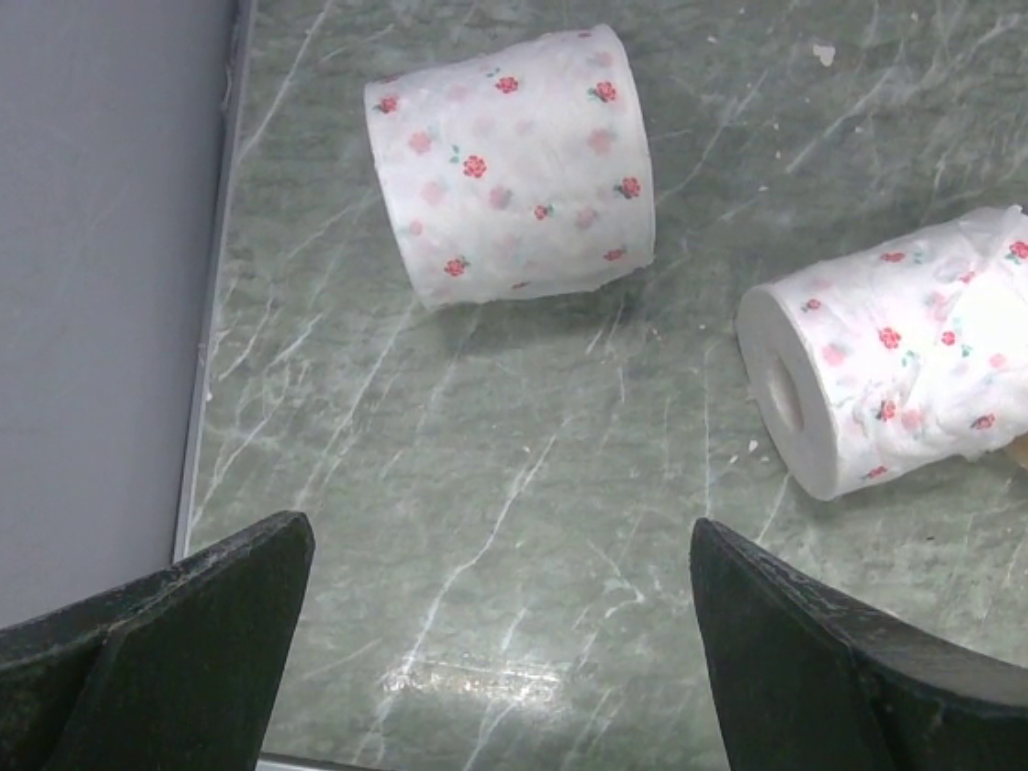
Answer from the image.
The white patterned roll located at (511, 155) width? About 11.2 cm
How far from the camera would you say the white patterned roll located at (511, 155) is? About 30.0 cm
